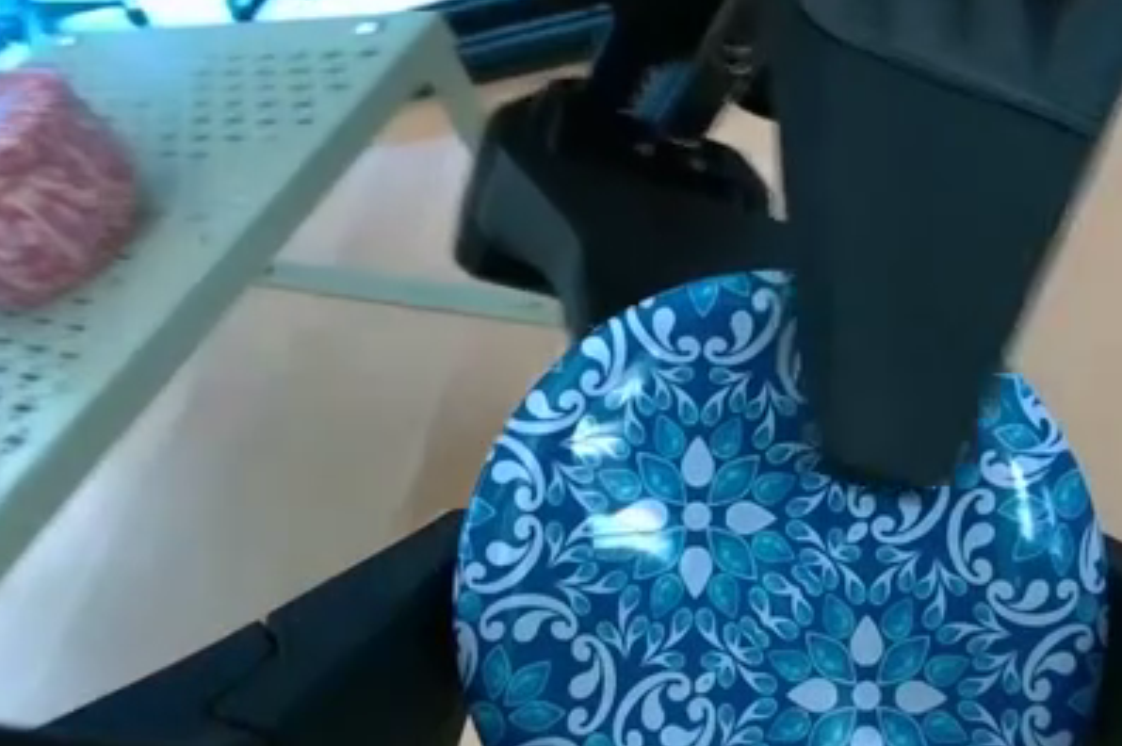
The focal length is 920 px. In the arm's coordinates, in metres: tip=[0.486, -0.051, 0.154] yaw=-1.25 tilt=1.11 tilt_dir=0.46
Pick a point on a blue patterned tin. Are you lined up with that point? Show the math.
Blue patterned tin: pixel (781, 580)
Where the gripper would land, going straight down: (754, 553)
Error right in the image ≈ 0.006 m
Error up in the image ≈ -0.015 m
Image right, in the arm's axes = (cos(yaw), sin(yaw)) = (cos(-1.25), sin(-1.25)) = (0.315, -0.949)
Image up, in the arm's axes = (-sin(yaw), cos(yaw)) = (0.949, 0.315)
Move = error right × image right + error up × image up = 0.006 × (0.315, -0.949) + (-0.015) × (0.949, 0.315) = (-0.012, -0.010) m
New position = tip + move = (0.486, -0.051) + (-0.012, -0.010) = (0.474, -0.061) m
Distance to move = √((-0.012)² + (-0.010)²) = 0.016 m
Lined up (within 0.02 m)? 0.016 < 0.02, so yes
